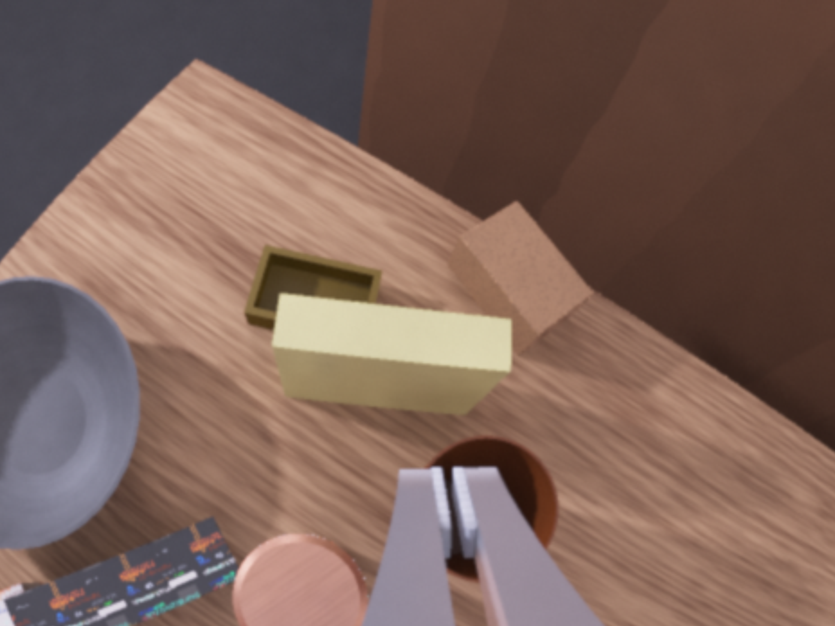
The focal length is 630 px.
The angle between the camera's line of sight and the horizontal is 68 degrees.
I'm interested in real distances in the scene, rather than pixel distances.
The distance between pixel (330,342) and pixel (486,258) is 15.4 centimeters.
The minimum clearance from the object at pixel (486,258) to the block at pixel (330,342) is 4.1 centimeters.
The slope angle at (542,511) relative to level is 87 degrees.
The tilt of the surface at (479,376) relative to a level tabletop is 89 degrees.
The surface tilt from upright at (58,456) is 90 degrees.
